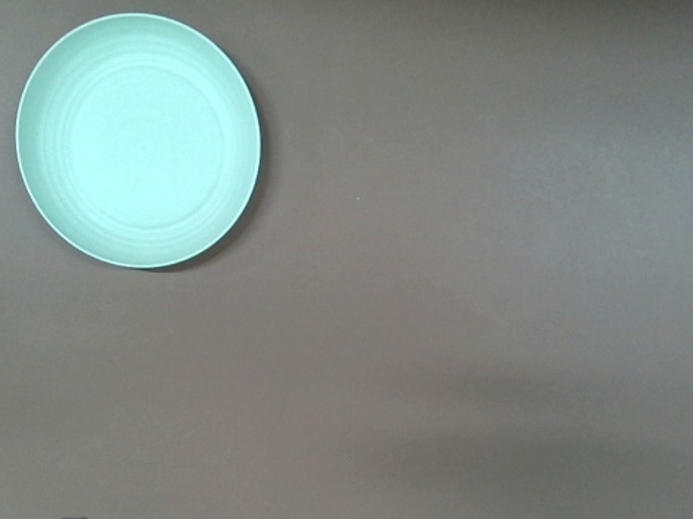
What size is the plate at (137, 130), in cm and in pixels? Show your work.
Real span ≈ 23.1 cm
Opposite edges: (138, 14), (138, 267)
Span in the image = 267 − 14 = 253 px
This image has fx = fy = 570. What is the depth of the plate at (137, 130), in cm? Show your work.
Depth = focal length × real span / span in the image = 570 × 23.1 / 253 = 52.0 cm
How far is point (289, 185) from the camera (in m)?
0.555
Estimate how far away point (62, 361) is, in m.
0.585
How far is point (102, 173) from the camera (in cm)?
55.2
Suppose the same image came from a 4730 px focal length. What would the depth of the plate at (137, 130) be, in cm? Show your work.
Depth = focal length × real span / span in the image = 4730 × 23.1 / 253 = 431.9 cm
